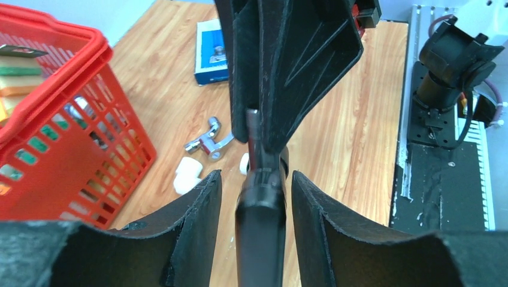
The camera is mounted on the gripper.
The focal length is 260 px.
Q: With respect to the gripper, is the blue box at column 210, row 71 located on the left or on the right? Answer in a sentence.
A: The side of the gripper that the blue box at column 210, row 71 is on is the left.
Q: The gripper tips — how far from the white elbow fitting at column 189, row 168 in mm? Answer in a sentence.
A: Distance from the claw tips to the white elbow fitting at column 189, row 168 is estimated at 290 mm.
Q: Along the direction of approach, how far does the blue box at column 210, row 71 lie ahead of the tips in mm? Answer in a sentence.
A: Moving straight along its axis, the tool tip reaches the level of the blue box at column 210, row 71 after 376 mm.
